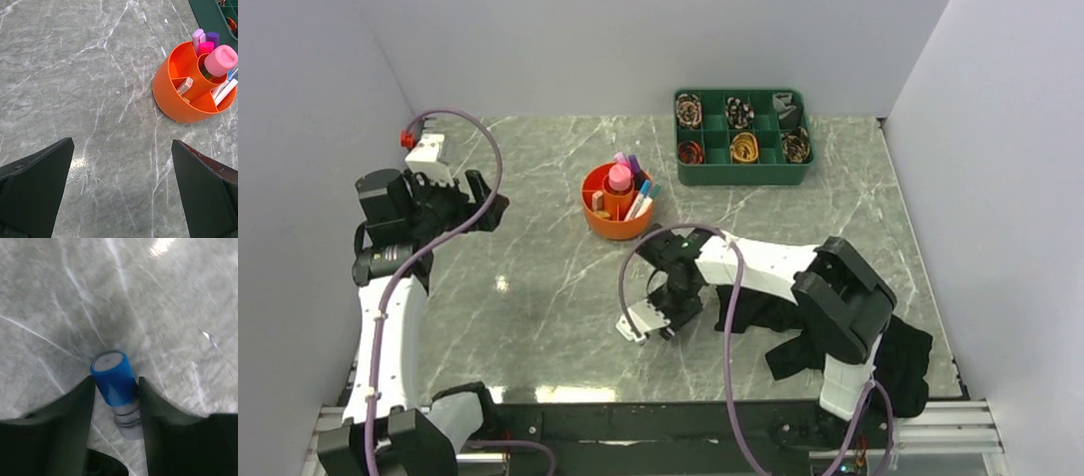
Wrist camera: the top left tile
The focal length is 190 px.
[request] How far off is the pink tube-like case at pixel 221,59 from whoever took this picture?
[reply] ~0.294 metres
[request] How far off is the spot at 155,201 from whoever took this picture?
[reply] ~0.357 metres
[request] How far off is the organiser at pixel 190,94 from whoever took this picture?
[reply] ~0.355 metres
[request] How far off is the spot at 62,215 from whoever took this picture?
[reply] ~0.326 metres
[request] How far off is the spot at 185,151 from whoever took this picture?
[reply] ~0.115 metres
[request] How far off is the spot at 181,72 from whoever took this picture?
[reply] ~0.392 metres
